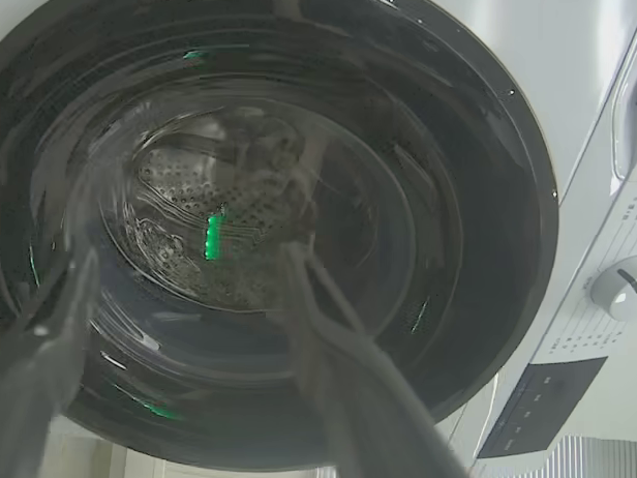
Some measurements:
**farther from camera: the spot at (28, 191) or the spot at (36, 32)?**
The spot at (28, 191)

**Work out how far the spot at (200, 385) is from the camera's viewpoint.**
Approximately 52.1cm

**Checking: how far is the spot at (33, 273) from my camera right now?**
Approximately 41.8cm

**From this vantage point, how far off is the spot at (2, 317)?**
Approximately 42.2cm

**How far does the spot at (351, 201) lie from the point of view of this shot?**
Approximately 45.8cm

